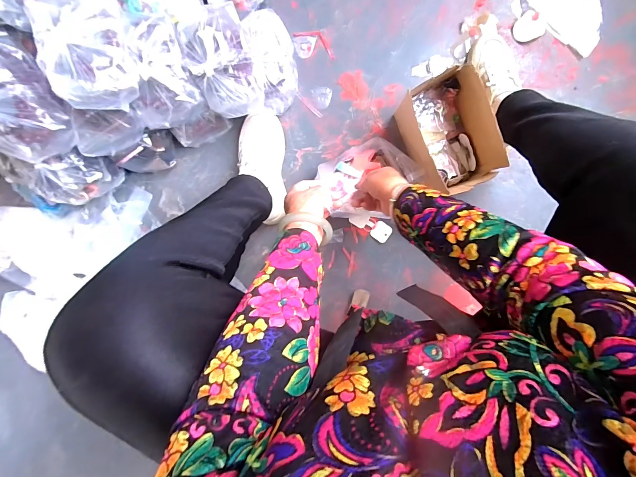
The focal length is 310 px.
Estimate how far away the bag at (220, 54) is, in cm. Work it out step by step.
Edges: (202, 6), (238, 118)
True span ~ 20.5 cm
Apparent span = sqrt((238 - 202)**2 + (118 - 6)**2) = 118 px
Distance from the camera = focal length * true span / apparent span = 310 * 20.5 / 118 = 53.9 cm
